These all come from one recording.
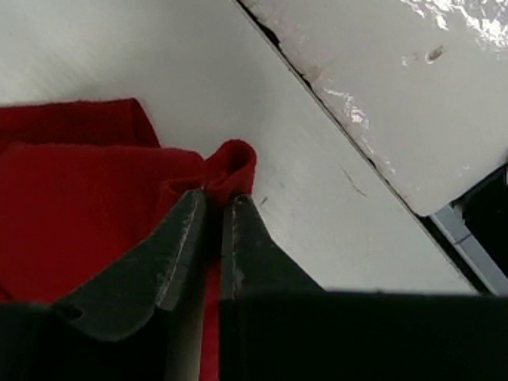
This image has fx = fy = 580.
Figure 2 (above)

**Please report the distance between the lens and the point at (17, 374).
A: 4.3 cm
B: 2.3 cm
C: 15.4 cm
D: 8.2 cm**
A: 4.3 cm

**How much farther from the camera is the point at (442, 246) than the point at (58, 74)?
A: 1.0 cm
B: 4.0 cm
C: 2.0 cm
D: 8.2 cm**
B: 4.0 cm

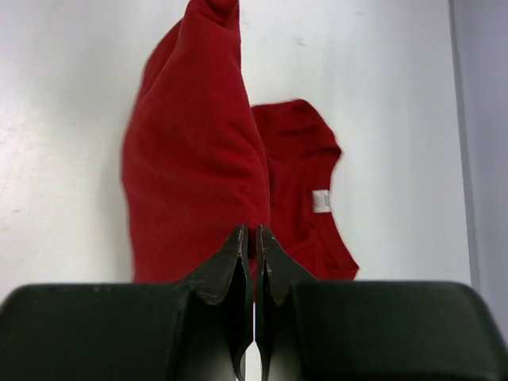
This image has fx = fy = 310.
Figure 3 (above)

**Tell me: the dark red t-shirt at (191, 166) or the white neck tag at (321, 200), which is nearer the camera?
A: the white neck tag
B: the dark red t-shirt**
B: the dark red t-shirt

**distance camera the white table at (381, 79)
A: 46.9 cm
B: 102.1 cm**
A: 46.9 cm

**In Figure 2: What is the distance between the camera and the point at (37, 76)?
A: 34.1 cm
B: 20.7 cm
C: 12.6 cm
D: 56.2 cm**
B: 20.7 cm

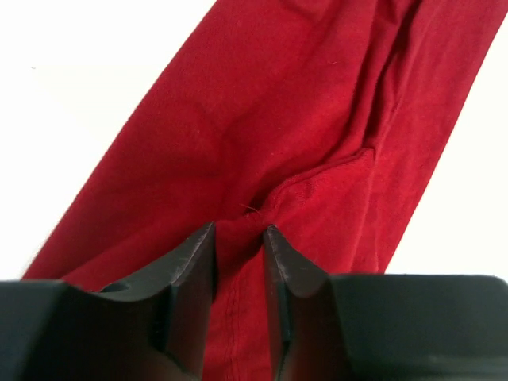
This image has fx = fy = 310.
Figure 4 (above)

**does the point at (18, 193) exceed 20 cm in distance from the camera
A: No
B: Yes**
A: No

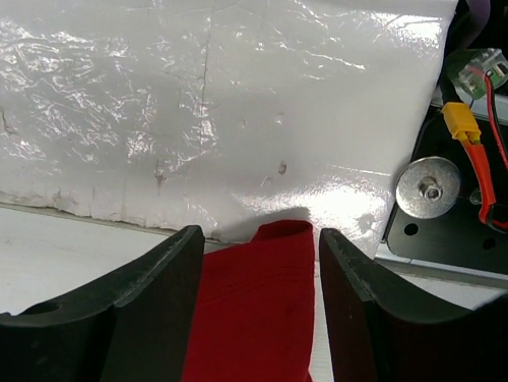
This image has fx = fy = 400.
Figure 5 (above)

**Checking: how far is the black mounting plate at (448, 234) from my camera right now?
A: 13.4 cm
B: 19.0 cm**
B: 19.0 cm

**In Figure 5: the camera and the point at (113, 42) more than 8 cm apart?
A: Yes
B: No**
A: Yes

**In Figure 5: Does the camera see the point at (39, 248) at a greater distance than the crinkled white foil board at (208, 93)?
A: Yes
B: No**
A: Yes

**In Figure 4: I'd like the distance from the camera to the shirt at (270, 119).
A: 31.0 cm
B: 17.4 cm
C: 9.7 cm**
B: 17.4 cm

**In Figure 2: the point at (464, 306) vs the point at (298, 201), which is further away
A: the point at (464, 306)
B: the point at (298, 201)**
B: the point at (298, 201)

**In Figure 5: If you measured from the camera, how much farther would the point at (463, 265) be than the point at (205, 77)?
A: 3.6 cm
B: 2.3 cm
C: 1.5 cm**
A: 3.6 cm

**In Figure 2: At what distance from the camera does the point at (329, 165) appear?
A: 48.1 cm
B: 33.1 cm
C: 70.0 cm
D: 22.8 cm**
D: 22.8 cm

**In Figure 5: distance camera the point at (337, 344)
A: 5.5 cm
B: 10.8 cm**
B: 10.8 cm

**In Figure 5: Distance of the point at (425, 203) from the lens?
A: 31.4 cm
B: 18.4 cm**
B: 18.4 cm

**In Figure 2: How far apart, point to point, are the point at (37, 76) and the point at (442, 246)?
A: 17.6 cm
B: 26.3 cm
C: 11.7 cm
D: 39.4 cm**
A: 17.6 cm

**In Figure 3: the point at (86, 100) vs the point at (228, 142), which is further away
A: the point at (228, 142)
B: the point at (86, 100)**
B: the point at (86, 100)

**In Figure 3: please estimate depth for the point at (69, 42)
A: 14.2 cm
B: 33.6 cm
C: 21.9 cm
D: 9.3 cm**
B: 33.6 cm

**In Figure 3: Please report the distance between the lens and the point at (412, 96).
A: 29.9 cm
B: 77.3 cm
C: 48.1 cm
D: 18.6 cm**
C: 48.1 cm

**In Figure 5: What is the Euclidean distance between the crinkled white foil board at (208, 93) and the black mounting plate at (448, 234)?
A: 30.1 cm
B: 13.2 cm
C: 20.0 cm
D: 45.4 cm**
B: 13.2 cm

